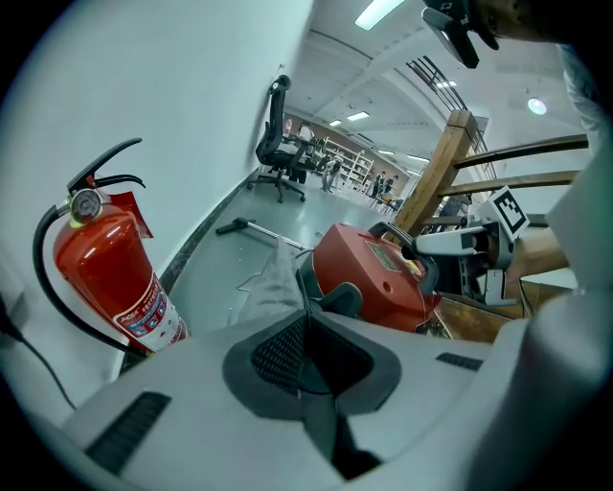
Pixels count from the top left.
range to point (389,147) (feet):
14.5
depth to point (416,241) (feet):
0.5
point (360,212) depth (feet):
8.0
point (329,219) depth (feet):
5.0
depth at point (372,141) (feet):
14.7
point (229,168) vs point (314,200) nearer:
point (229,168)
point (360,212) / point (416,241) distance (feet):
8.1
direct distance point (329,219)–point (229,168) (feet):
3.4
